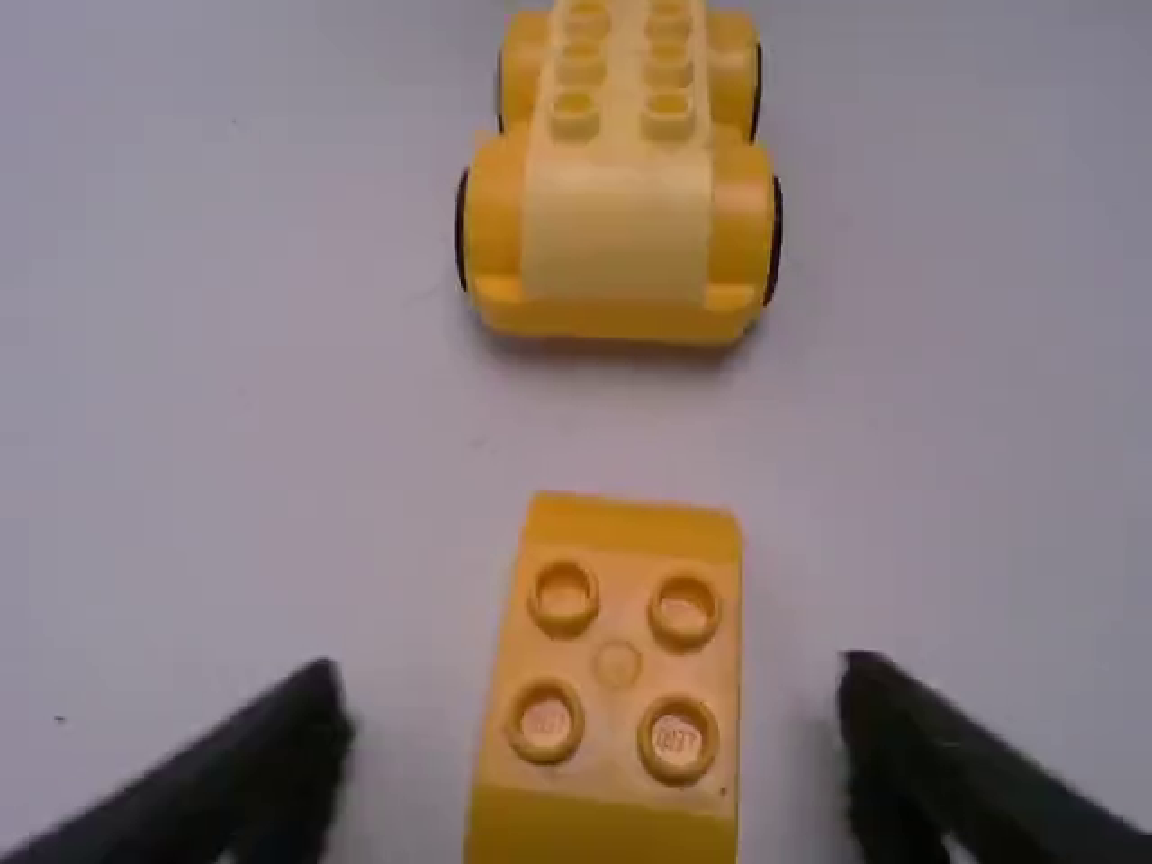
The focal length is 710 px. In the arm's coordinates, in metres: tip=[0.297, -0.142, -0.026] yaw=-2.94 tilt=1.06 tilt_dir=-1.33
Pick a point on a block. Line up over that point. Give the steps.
Block: at (616, 668)
Spot straight below the gripper: (595, 694)
Error right in the picture ≈ 0.003 m
Error up in the picture ≈ 0.000 m
Picture right, in the arm's axes = (cos(yaw), sin(yaw)) = (cos(-2.94), sin(-2.94)) = (-0.980, -0.200)
Picture up, in the arm's axes = (-sin(yaw), cos(yaw)) = (0.200, -0.980)
Move = error right × picture right + error up × picture up = 0.003 × (-0.980, -0.200) + 0.000 × (0.200, -0.980) = (-0.003, -0.001) m
New position = tip + move = (0.297, -0.142) + (-0.003, -0.001) = (0.294, -0.143) m
Distance to move = √((-0.003)² + (-0.001)²) = 0.003 m
Already lined up (within 0.02 m)? 0.003 < 0.02, so yes
